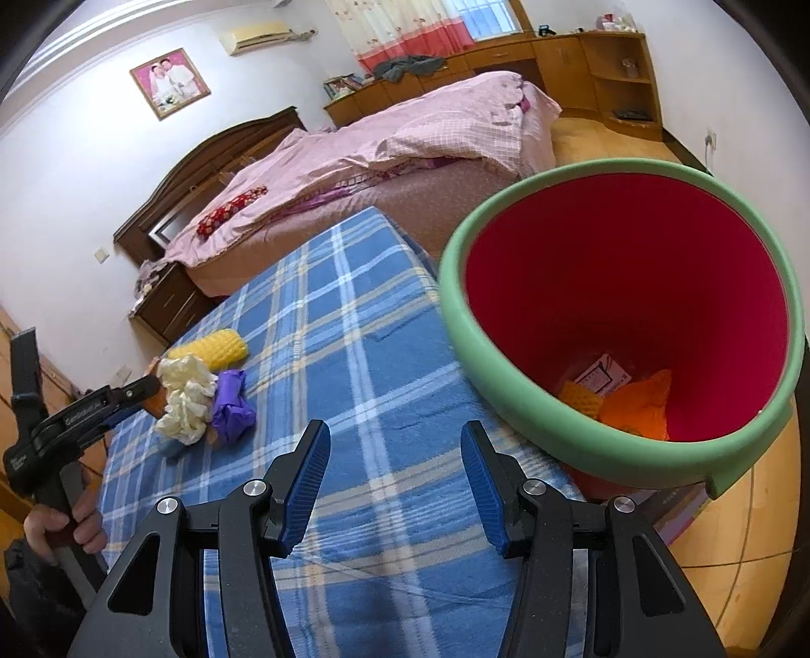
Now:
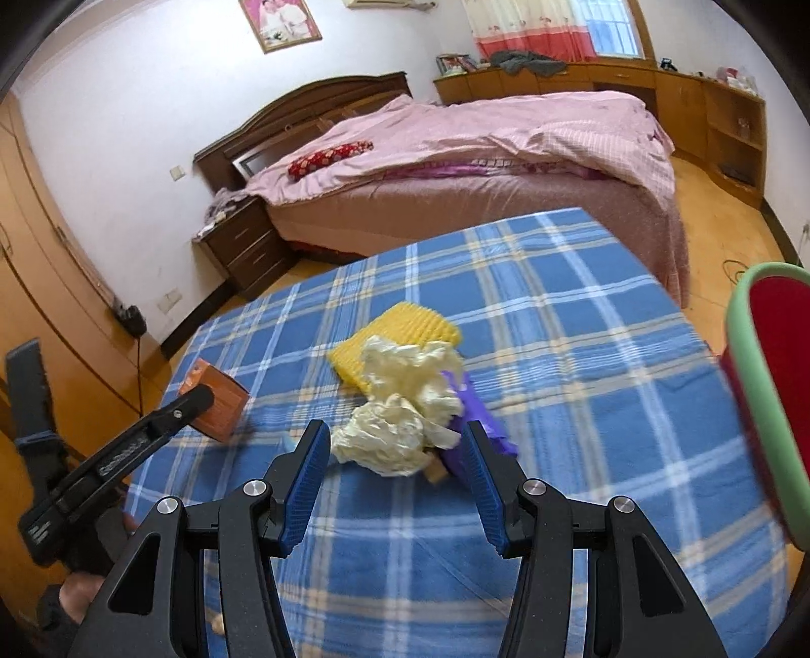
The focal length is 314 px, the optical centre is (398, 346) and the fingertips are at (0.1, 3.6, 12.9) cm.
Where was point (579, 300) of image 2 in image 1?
[330, 291]
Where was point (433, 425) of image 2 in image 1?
[189, 403]
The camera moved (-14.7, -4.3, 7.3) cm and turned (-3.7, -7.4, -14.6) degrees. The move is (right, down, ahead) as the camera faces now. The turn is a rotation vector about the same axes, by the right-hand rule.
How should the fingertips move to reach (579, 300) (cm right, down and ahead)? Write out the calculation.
Match in image 1: (330, 291)
Lens distortion: too large to triangulate
Depth by eye ≈ 20.6 cm
Right of the camera ≈ 13.7 cm
Down from the camera ≈ -3.4 cm
Offset = (right, down, depth) − fingertips = (13.7, -3.4, 20.6) − (0.1, 3.6, 12.9) = (13.6, -7.0, 7.7) cm
If I closed now, would that point be between the fingertips? no
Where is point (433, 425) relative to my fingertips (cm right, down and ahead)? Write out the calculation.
Match in image 1: (189, 403)
Lens distortion: too large to triangulate
Depth by eye ≈ 13.7 cm
Right of the camera ≈ 1.6 cm
Down from the camera ≈ 3.6 cm
Offset = (right, down, depth) − fingertips = (1.6, 3.6, 13.7) − (0.1, 3.6, 12.9) = (1.5, 0.0, 0.8) cm
If I closed now, would that point be between the fingertips? maybe
